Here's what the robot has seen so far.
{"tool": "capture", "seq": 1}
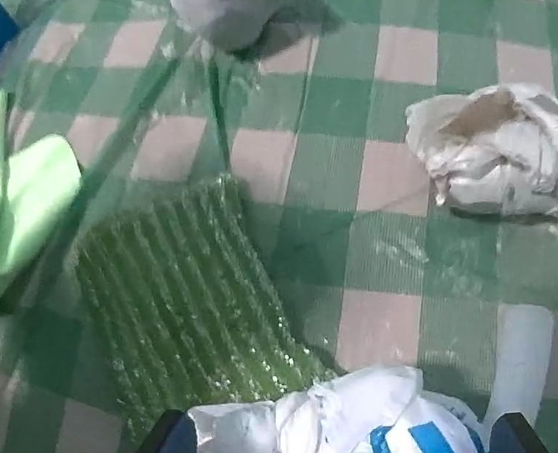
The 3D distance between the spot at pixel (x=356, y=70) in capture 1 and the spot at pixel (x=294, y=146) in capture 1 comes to 2.0 inches.
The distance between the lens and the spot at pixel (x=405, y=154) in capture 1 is 7.4 inches.
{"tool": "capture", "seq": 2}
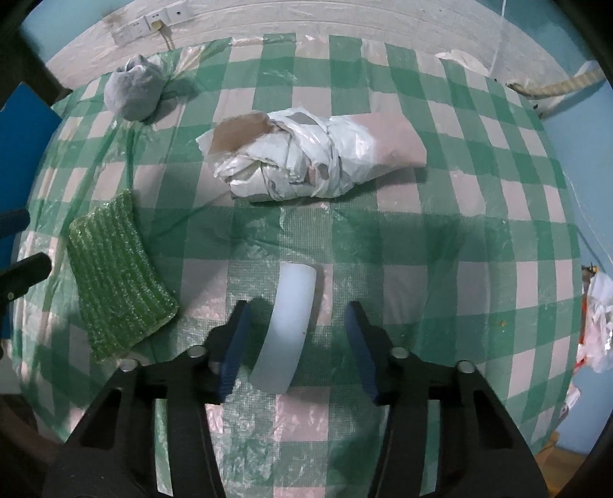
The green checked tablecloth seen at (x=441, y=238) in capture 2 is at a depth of 5.1 inches.
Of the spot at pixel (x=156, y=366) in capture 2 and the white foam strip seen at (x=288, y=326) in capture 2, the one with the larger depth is the white foam strip seen at (x=288, y=326) in capture 2.
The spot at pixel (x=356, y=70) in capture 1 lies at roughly 8.2 inches from the camera.
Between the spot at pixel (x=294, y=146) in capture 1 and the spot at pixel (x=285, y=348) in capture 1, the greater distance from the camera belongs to the spot at pixel (x=294, y=146) in capture 1.
